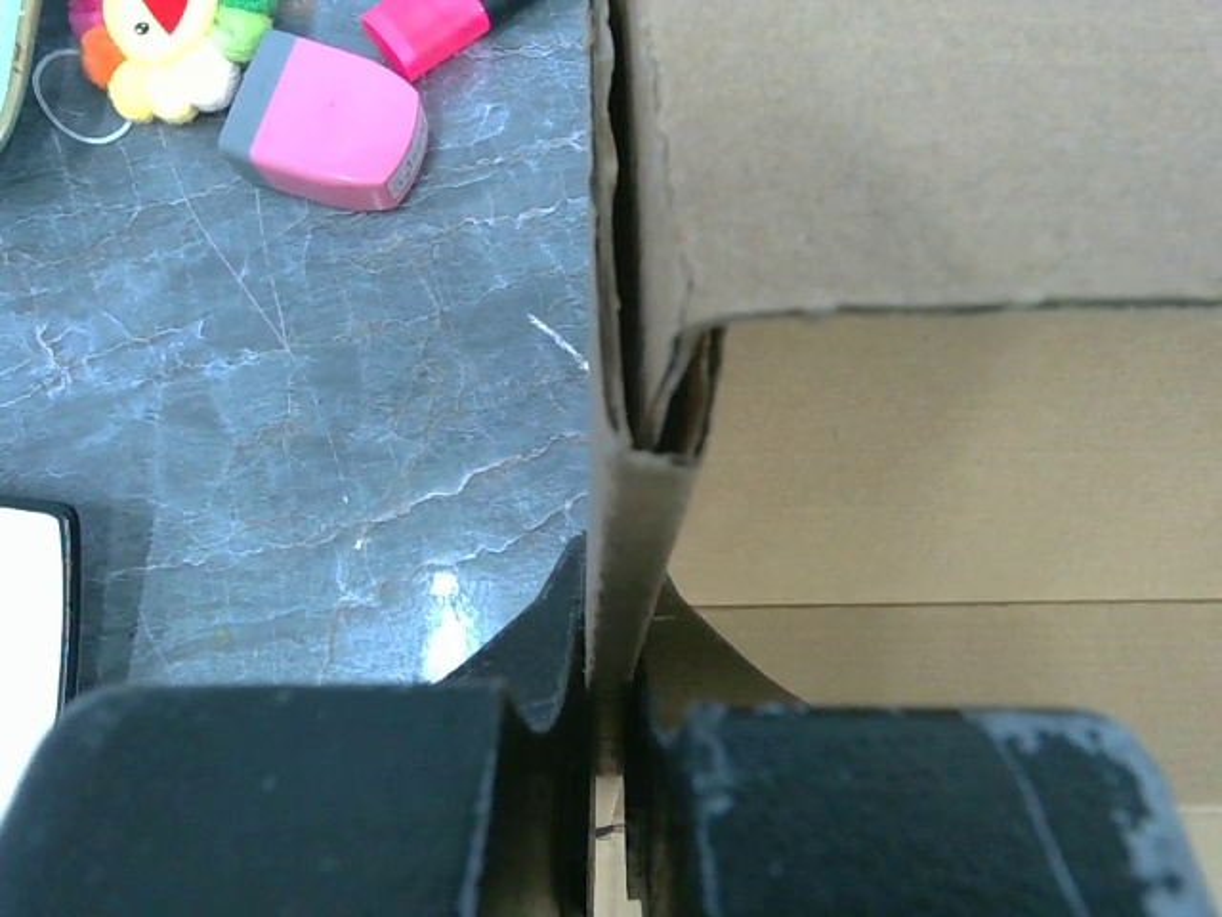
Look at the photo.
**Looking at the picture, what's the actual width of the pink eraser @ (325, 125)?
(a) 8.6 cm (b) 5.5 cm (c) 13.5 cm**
b

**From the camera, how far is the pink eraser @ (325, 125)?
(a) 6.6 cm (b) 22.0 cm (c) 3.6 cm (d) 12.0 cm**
b

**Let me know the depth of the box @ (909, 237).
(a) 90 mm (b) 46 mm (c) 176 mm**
b

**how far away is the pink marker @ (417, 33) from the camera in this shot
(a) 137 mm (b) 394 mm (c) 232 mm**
c

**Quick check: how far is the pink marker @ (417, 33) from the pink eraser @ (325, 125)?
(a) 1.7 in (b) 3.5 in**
a

